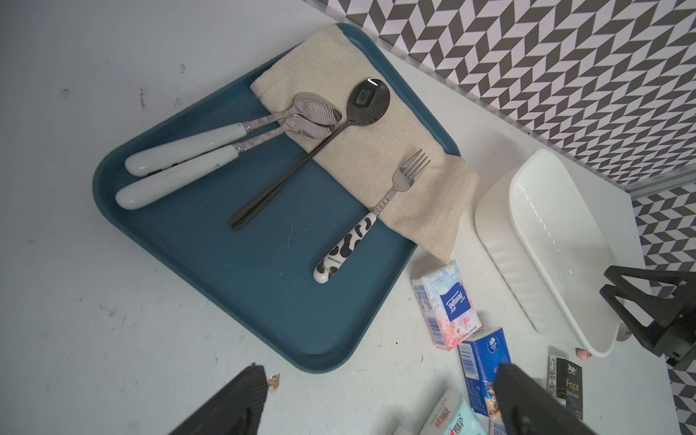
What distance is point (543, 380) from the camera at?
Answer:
33.5 centimeters
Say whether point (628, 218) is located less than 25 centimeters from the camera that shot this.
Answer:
Nope
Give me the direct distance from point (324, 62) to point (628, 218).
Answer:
77.4 centimeters
